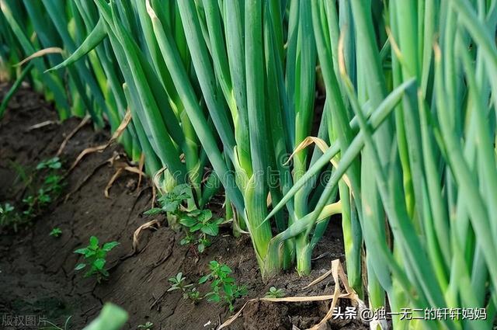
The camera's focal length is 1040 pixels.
[request] Depth of the green sprout in soil located at x=189, y=218 from the viewer?
[reply] 116.5 cm
